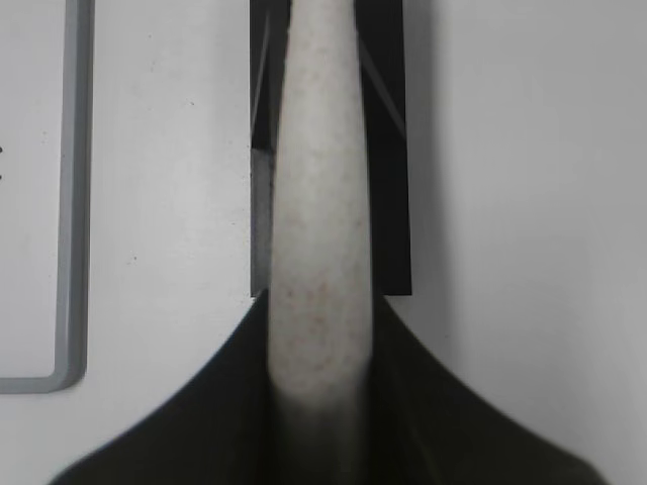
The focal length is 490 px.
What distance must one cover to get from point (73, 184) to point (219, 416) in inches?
8.56

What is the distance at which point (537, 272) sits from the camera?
0.791 feet

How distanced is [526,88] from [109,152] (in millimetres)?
213

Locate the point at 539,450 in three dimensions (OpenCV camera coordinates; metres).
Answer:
(0.026, 0.027, 0.060)

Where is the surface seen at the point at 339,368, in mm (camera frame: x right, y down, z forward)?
(2, 25, 84)

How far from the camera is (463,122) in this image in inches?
9.80

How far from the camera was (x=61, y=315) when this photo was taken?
0.244 metres

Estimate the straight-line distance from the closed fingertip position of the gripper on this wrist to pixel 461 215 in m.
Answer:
0.145

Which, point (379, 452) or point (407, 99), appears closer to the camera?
point (379, 452)

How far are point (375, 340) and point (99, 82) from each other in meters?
0.231

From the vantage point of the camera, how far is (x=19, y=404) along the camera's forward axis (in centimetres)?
24.7

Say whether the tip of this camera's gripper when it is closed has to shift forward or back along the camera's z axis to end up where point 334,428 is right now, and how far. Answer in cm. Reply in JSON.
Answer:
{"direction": "back", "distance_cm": 3.7}

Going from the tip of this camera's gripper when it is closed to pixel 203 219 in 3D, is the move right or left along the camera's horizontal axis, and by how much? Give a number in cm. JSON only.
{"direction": "left", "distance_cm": 6.1}

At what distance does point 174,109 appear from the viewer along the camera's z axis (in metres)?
0.257

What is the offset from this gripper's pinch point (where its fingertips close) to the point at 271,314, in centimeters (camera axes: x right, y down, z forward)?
(-0.9, -0.9, -3.1)

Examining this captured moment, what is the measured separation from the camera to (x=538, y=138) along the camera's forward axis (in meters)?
0.246

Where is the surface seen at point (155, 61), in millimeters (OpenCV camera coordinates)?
(-88, -84, 259)

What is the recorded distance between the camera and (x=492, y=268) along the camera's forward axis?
242 millimetres

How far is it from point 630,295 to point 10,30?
33.6 cm

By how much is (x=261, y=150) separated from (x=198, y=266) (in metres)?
0.066

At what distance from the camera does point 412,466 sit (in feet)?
0.188

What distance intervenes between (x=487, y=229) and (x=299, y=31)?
175 mm

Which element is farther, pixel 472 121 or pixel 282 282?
pixel 472 121

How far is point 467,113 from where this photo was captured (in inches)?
9.81
